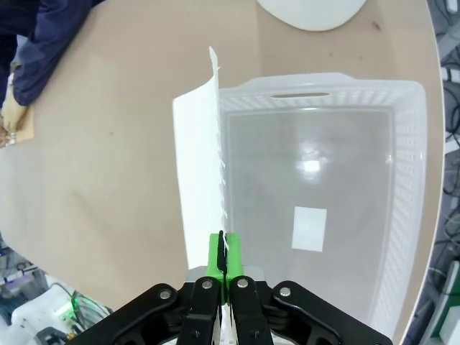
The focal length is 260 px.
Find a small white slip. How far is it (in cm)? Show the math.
Pixel: (309, 228)
Opposite edges: (293, 227), (324, 230)
Apparent span = √((324 - 293)² + (230 - 227)²) = 31 px
Physical span ≈ 3.5 cm
Depth = focal length · physical span / apparent span = 260 · 3.5 / 31 = 29.4 cm
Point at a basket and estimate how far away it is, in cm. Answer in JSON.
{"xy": [410, 180], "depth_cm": 19.0}
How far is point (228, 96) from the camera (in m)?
0.224
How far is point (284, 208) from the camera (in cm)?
28.9
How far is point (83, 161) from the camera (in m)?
0.415
